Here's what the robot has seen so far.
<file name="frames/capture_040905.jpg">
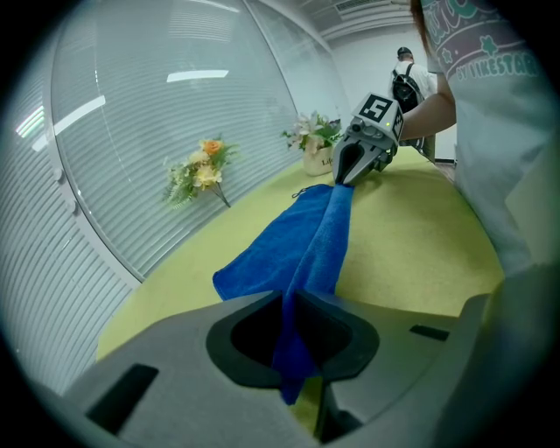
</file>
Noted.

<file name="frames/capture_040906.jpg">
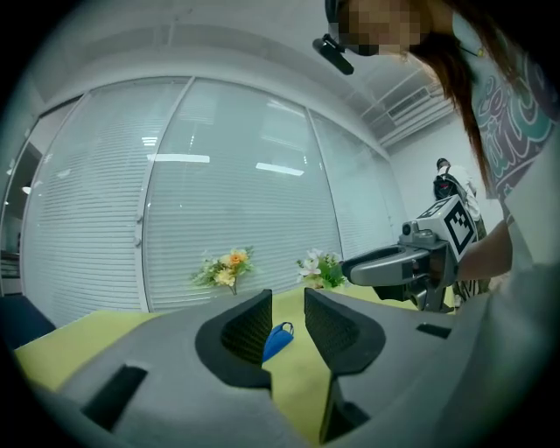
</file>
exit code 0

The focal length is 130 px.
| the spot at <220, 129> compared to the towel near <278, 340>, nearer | The towel near <278, 340> |
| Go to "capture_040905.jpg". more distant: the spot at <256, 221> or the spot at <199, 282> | The spot at <256, 221> |
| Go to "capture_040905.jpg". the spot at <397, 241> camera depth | 12.7 centimetres |
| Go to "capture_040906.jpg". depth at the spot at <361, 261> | 17.0 centimetres |
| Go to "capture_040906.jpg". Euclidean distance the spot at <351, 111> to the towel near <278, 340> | 288.2 centimetres |
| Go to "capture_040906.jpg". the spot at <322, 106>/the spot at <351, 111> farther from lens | The spot at <351, 111> |
